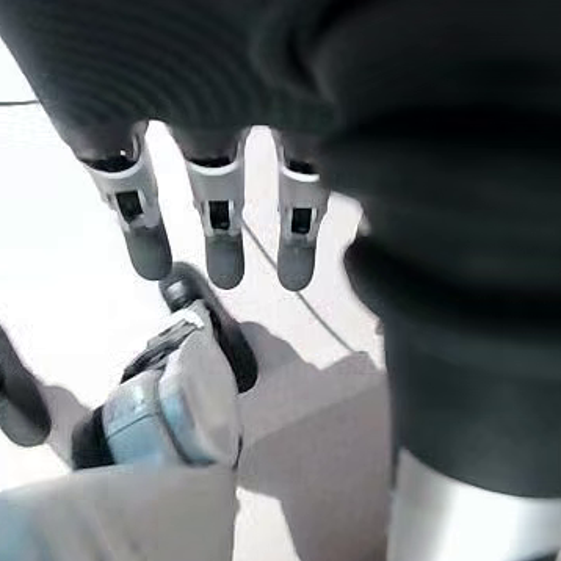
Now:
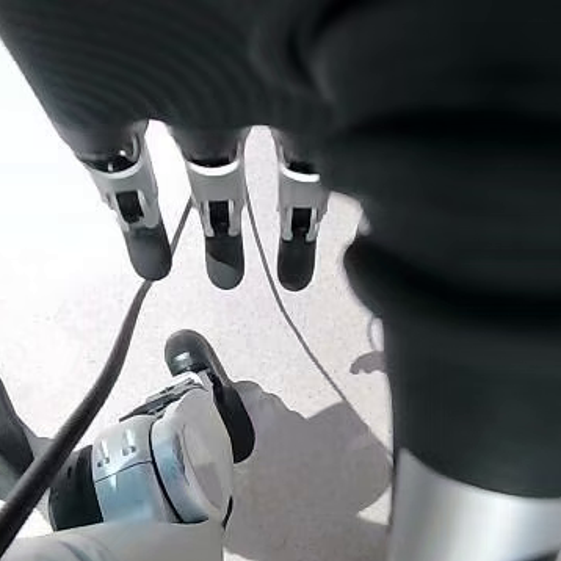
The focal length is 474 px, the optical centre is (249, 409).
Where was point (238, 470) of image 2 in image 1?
[245, 402]
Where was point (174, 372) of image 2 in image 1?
[171, 307]
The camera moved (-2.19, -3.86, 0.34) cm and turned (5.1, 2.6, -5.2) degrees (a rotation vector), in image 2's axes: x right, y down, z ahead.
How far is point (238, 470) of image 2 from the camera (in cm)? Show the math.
Match in image 1: (245, 402)
Lens distortion: small
Corrected for the turn = (245, 402) rotated by (-5.1, -2.6, 5.2) degrees = (222, 443)
Shift in y = 443 - 470 = -27 px
Pixels from centre = 443 - 409 = 34 px
Depth = (focal length * move down - pixels from centre * move ahead) / shift = (474 * (-3.86) - 34 * 0.34) / (-27) = (-1829.64 - 11.56) / (-27) = -1841.2 / (-27) = 68.2 cm
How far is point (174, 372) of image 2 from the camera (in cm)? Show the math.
Match in image 1: (171, 307)
Lens distortion: small
Corrected for the turn = (171, 307) rotated by (-5.1, -2.6, 5.2) degrees = (158, 342)
Shift in y = 342 - 372 = -30 px
Pixels from centre = 342 - 409 = -67 px
Depth = (focal length * move down - pixels from centre * move ahead) / shift = (474 * (-3.86) - (-67) * 0.34) / (-30) = (-1829.64 - (-22.78)) / (-30) = -1806.86 / (-30) = 60.2 cm
